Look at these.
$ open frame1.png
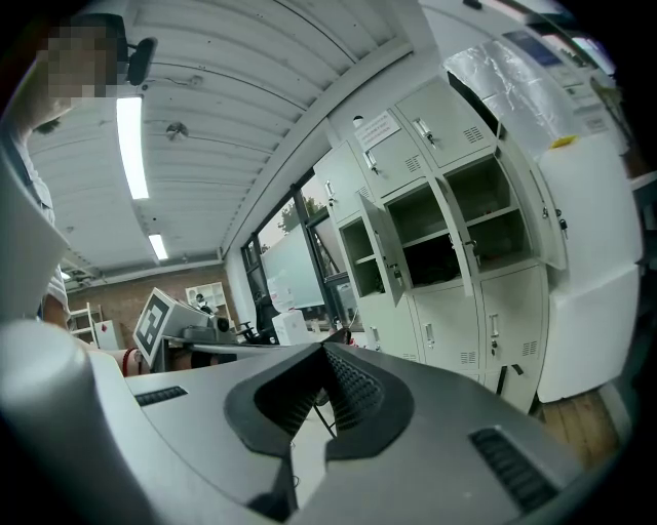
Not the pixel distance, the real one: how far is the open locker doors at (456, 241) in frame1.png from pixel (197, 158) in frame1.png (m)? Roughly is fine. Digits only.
2.5
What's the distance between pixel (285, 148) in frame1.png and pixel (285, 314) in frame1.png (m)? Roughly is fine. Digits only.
2.1
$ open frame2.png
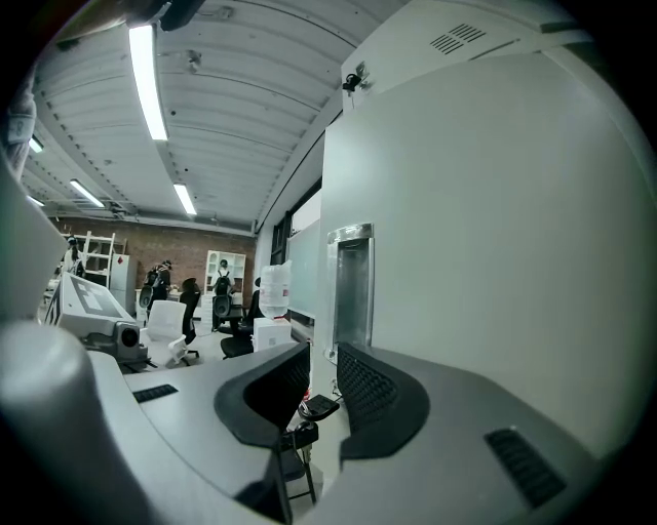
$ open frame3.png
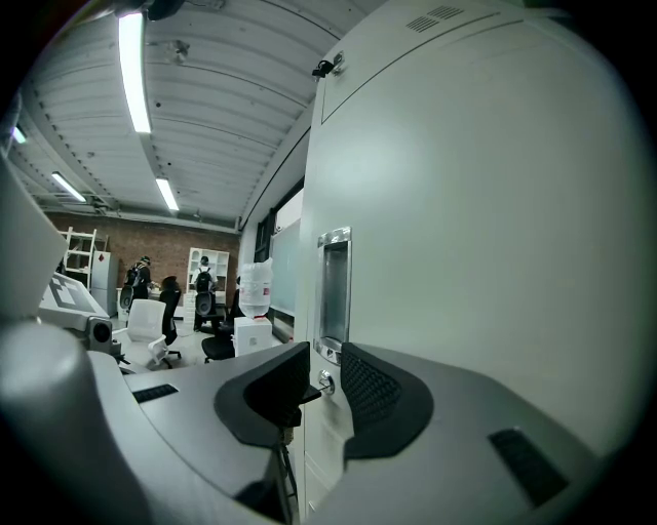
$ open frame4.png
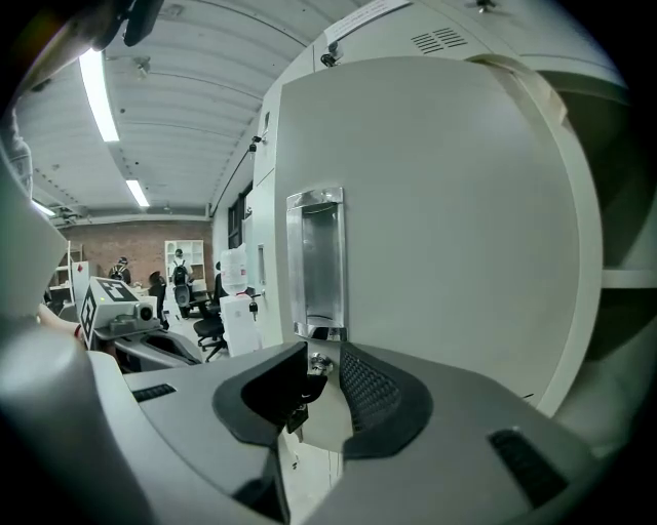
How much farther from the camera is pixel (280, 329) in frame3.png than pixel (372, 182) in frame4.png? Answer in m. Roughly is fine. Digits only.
2.0
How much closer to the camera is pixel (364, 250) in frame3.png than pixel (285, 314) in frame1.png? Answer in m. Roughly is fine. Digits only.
1.7
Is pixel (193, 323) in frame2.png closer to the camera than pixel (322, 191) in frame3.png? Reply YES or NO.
NO
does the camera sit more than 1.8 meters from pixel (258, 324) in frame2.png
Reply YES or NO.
NO
